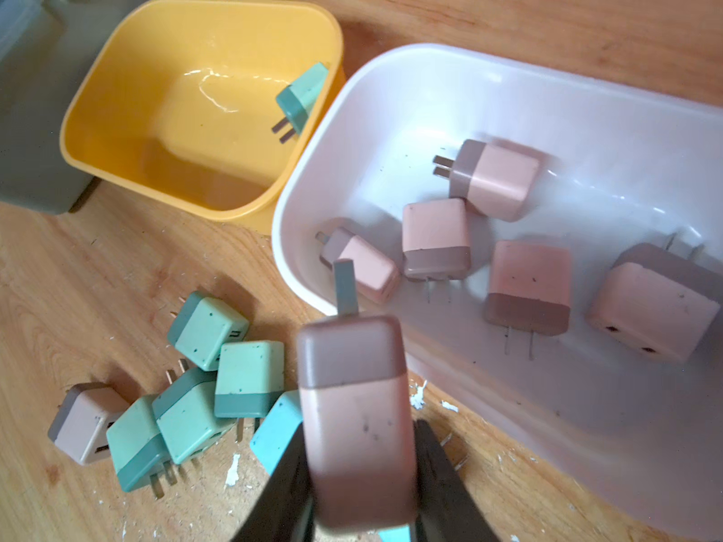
For the dusty pink plug at <351, 376> versus the point at <560, 429>, the deeper object is the point at <560, 429>.
For the point at <684, 147> versus the point at <26, 73>, the deeper object is the point at <26, 73>.
For the point at <209, 401> versus the point at <528, 370>, the deeper object is the point at <209, 401>.
The distance from the camera to the point at <563, 148> is 18.5 cm.
